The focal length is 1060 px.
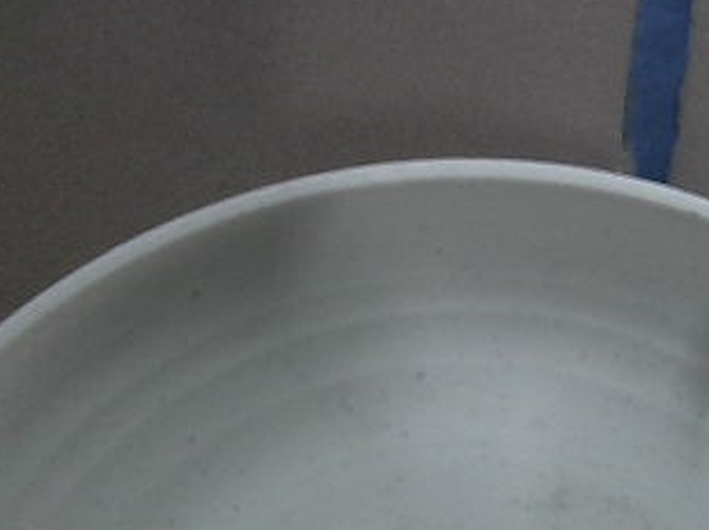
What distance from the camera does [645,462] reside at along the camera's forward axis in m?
0.171

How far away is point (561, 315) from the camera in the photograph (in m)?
0.168

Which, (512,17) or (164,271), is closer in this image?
(164,271)

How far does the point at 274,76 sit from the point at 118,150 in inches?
1.18

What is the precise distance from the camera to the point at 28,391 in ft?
0.515

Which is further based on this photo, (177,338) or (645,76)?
(645,76)

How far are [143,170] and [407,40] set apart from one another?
0.052 metres

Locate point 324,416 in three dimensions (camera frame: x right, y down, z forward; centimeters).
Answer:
(-0.5, 2.5, 17.4)

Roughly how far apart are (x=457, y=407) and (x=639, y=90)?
65mm

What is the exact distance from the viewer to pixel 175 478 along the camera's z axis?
17.2 cm

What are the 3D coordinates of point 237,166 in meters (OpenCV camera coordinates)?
(-0.020, -0.017, 0.190)

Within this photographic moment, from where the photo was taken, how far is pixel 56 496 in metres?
0.166

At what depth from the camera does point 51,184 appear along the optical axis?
19.2 cm

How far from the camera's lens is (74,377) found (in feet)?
0.525

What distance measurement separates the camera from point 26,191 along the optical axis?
0.192 m

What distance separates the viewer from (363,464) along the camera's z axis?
17.5 cm

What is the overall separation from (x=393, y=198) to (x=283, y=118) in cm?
4.4

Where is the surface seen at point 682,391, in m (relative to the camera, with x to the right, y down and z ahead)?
(0.053, 0.020, 0.168)

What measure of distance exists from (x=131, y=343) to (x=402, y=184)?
1.83 inches

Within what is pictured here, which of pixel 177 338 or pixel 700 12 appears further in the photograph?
pixel 700 12
